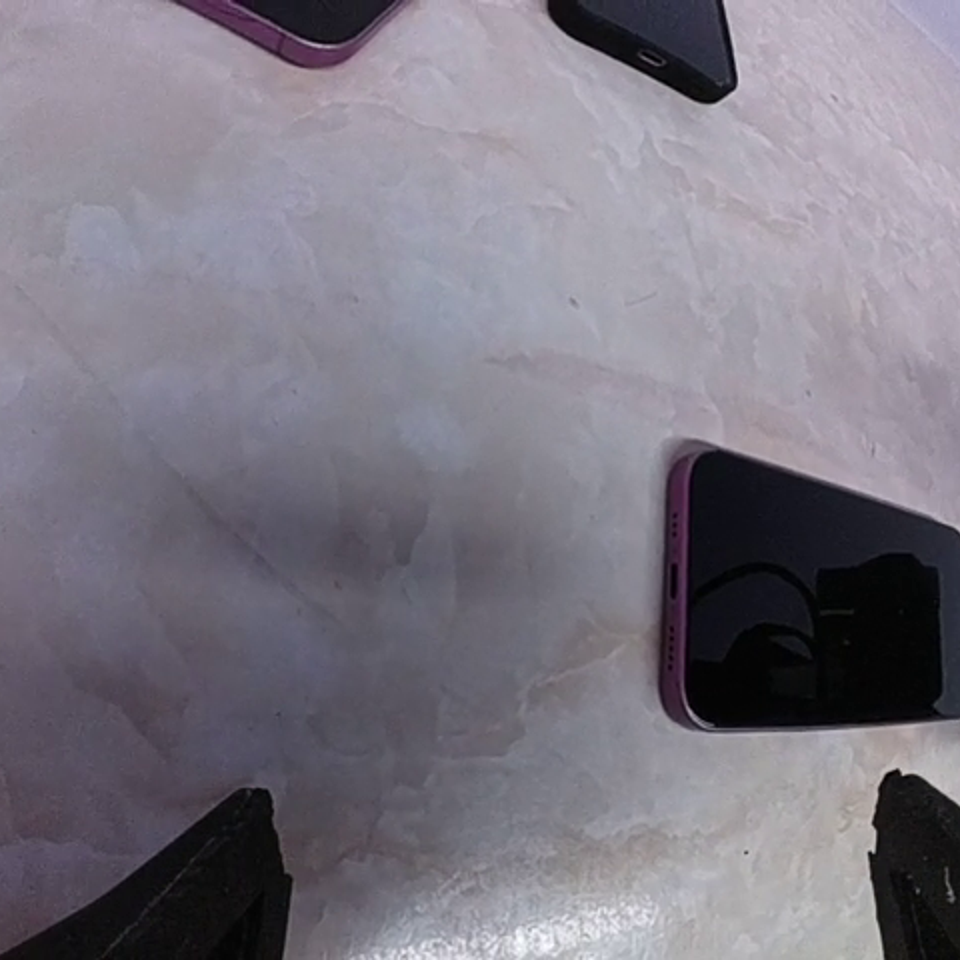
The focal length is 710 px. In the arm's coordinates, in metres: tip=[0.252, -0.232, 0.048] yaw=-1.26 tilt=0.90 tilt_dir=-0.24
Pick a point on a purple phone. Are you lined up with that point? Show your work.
Purple phone: at (307, 31)
Going straight down, the gripper lands at: (456, 792)
Error right in the picture: about -0.052 m
Error up in the picture: about 0.163 m
Picture right, in the arm's axes = (cos(yaw), sin(yaw)) = (cos(-1.26), sin(-1.26)) = (0.306, -0.952)
Picture up, in the arm's axes = (-sin(yaw), cos(yaw)) = (0.952, 0.306)
Move = error right * picture right + error up * picture up = -0.052 * (0.306, -0.952) + 0.163 * (0.952, 0.306) = (0.139, 0.099) m
New position = tip + move = (0.252, -0.232) + (0.139, 0.099) = (0.391, -0.133) m
Distance to move = sqrt(0.139^2 + 0.099^2) = 0.171 m
Lined up (within 0.02 m)? 0.171 >= 0.02, so no
